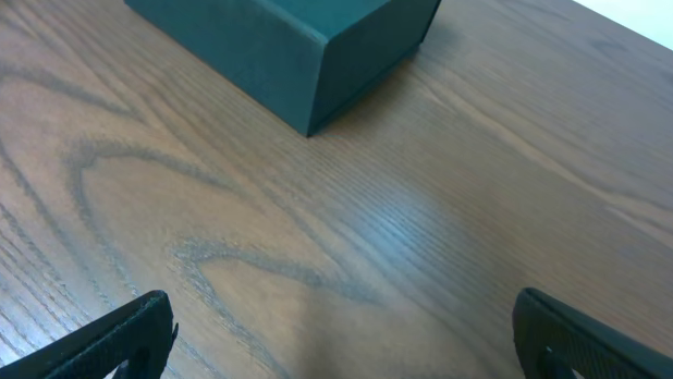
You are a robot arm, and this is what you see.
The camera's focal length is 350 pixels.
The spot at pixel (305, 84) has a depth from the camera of 22 centimetres.
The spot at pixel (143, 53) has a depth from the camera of 27 centimetres.
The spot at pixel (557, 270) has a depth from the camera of 24 centimetres.
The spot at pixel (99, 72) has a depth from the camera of 25 centimetres.
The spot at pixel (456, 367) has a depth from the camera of 19 centimetres.
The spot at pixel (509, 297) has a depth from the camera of 22 centimetres.
